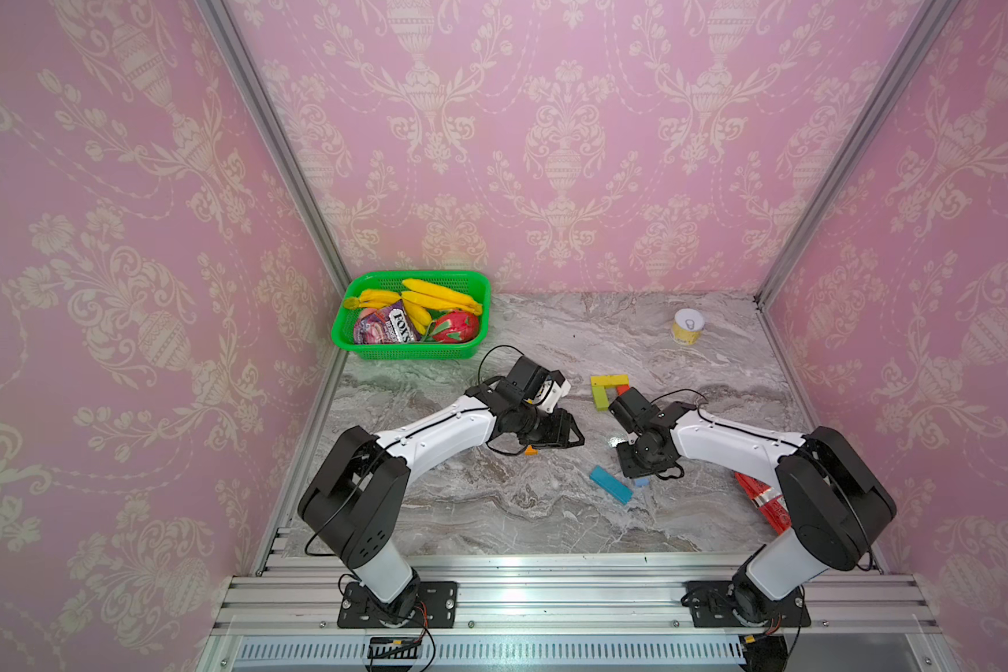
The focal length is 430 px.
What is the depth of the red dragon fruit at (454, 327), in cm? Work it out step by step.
Physical size ≈ 12.7 cm
Endpoints: (429, 327), (480, 327)
Size in pixels = 480 − 429 = 51 px
Depth = focal length × physical size / size in pixels = 430 × 12.7 / 51 = 107.1 cm
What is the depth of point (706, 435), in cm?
59.4
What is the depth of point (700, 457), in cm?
61.8
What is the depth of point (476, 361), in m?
1.100
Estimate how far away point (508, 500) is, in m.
0.874
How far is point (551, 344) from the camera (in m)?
1.132
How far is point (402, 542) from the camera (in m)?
0.823
